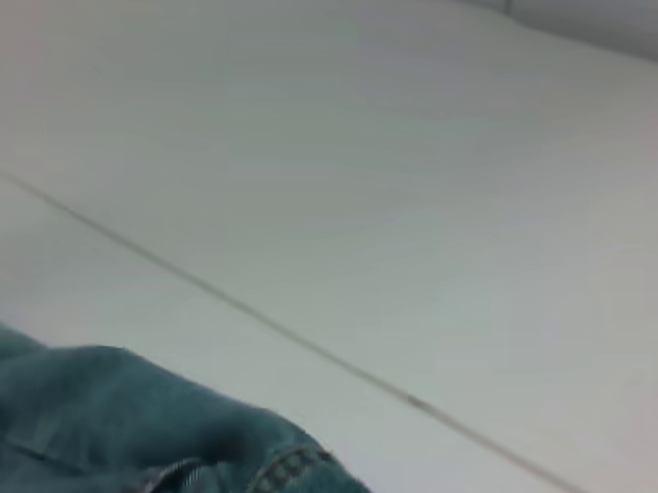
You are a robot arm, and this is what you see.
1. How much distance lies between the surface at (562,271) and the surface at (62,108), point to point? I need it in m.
Roughly 0.377 meters
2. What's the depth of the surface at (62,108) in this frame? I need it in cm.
Roughly 72.1 centimeters
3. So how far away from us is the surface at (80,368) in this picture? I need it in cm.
Roughly 37.4 centimeters
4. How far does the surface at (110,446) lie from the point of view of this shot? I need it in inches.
Roughly 14.0 inches
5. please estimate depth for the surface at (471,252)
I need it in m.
Roughly 0.585 meters
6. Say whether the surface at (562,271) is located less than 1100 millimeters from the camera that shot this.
Yes
